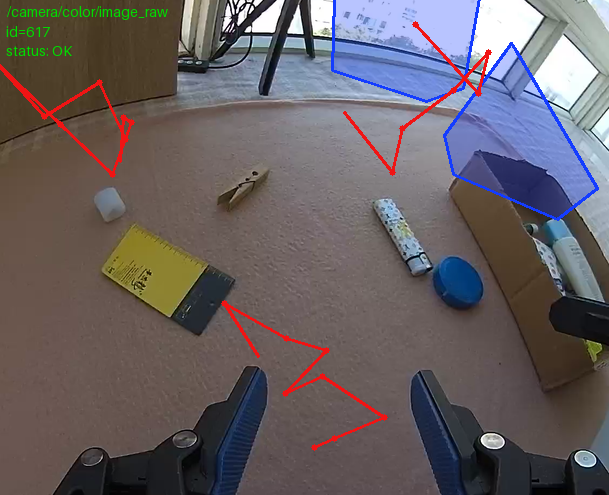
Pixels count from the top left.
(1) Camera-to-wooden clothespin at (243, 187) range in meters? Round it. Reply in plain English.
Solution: About 0.28m from the camera.
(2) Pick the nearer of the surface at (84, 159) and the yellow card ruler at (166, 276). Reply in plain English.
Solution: That would be the yellow card ruler at (166, 276).
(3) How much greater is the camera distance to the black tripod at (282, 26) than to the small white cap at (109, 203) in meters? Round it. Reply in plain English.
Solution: The black tripod at (282, 26) is farther by 0.13m.
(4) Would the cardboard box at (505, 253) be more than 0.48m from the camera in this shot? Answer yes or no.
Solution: no
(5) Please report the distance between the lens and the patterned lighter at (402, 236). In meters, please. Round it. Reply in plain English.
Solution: Estimated at 0.29m.
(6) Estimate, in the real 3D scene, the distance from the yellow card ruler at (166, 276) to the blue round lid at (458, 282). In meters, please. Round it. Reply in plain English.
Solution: Just about 0.24m.
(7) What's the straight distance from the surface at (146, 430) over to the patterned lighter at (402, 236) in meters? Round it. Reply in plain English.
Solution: Estimated: 0.25m.
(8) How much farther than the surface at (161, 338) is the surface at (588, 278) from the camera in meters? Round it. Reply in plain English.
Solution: 0.07m, approximately.
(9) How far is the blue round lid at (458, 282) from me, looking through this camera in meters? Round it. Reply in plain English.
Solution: The camera is 0.27m from the blue round lid at (458, 282).
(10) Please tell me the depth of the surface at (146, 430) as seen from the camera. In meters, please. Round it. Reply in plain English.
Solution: 0.16m.
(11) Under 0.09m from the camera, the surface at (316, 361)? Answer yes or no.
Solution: no
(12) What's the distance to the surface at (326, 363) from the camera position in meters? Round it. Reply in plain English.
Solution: I'd estimate 0.21m.
